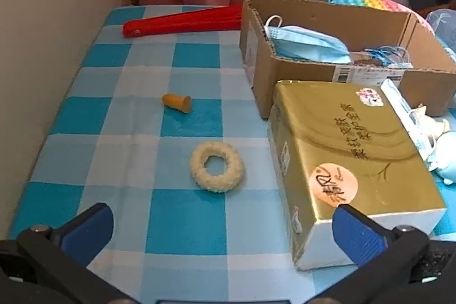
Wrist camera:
Prompt: In this image, is the cream scrunchie narrower than 30 mm? (yes/no)
Response: no

Prompt: How far away from the viewer does the cream scrunchie sit? A rough figure will do.
Response: 247 mm

